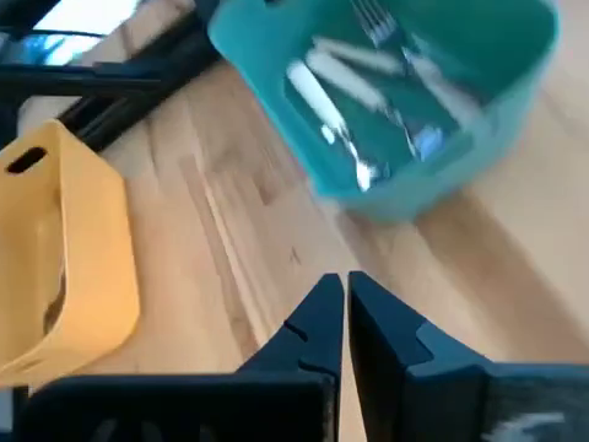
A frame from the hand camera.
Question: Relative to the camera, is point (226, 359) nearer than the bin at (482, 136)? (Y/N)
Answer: N

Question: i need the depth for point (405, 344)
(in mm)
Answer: 65 millimeters

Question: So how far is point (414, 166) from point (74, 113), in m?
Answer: 0.404 meters

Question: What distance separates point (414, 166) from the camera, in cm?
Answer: 18.6 centimeters

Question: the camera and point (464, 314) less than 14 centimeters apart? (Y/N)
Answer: N

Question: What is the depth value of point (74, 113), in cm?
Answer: 44.2 centimeters

